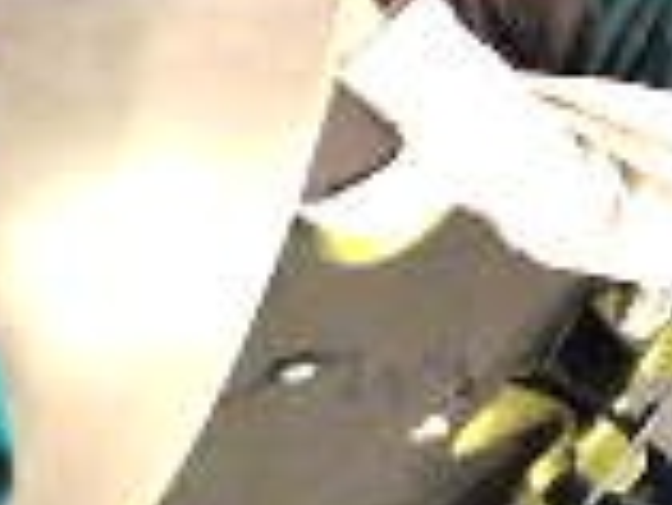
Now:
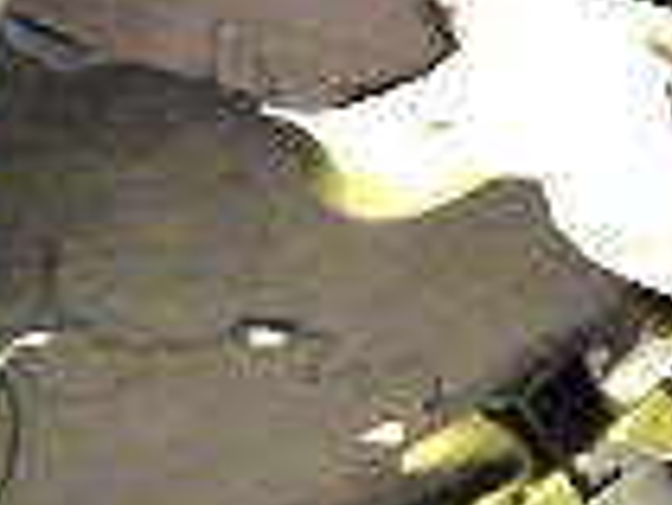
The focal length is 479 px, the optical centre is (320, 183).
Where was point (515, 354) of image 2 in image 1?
[528, 323]
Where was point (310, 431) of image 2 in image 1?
[361, 444]
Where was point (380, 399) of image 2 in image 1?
[416, 399]
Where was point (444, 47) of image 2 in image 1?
[396, 145]
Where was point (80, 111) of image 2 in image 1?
hidden
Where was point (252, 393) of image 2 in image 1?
[299, 425]
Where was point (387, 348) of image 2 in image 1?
[410, 351]
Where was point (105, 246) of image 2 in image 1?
hidden
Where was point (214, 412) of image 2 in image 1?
[269, 452]
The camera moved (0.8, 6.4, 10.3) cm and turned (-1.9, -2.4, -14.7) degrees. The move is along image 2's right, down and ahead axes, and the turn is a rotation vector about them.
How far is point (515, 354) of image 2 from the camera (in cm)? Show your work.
Same point in image 1: (528, 323)
Lens distortion: too large to triangulate
Depth ~ 200.8 cm
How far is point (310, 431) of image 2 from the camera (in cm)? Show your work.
Same point in image 1: (361, 444)
Lens distortion: too large to triangulate
Depth ~ 169.2 cm
